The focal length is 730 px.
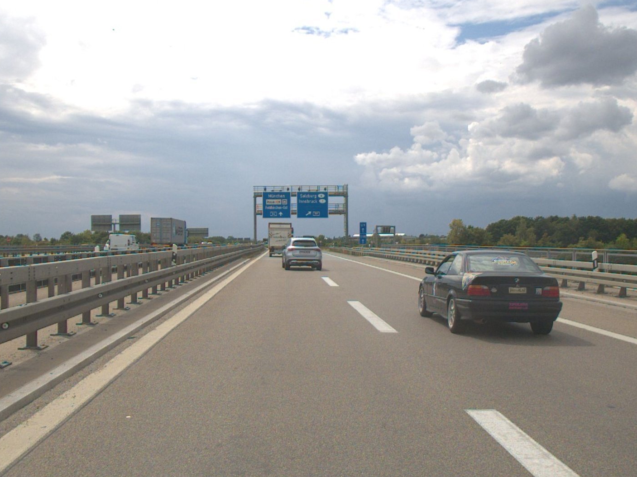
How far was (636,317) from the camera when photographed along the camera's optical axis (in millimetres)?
14768

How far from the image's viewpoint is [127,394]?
697 cm

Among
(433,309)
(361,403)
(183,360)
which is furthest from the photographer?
(433,309)

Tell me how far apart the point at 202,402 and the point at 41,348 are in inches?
138

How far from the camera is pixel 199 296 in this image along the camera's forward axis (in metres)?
18.6

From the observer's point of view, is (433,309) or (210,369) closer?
(210,369)

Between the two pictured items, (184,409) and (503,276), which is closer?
(184,409)

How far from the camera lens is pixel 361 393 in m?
7.26

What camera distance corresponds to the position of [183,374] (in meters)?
8.05

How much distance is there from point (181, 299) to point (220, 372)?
29.5ft

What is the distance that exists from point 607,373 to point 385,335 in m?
3.75

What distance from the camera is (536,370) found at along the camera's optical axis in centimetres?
860

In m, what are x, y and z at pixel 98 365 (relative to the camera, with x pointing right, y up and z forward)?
(-2.59, -1.43, 8.55)

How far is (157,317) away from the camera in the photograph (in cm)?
1353

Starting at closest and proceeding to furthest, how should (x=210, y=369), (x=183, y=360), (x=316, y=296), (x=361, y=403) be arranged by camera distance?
(x=361, y=403)
(x=210, y=369)
(x=183, y=360)
(x=316, y=296)

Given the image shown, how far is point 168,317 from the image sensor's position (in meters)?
13.7

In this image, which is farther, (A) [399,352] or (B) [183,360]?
(A) [399,352]

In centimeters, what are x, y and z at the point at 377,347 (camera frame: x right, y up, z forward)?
(84, -146, 1034)

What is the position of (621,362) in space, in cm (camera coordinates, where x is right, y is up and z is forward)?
(384, -150, 938)

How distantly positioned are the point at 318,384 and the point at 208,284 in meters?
15.8

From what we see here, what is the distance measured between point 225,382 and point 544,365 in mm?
3929

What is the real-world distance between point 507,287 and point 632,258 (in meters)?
11.9

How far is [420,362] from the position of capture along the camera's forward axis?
358 inches
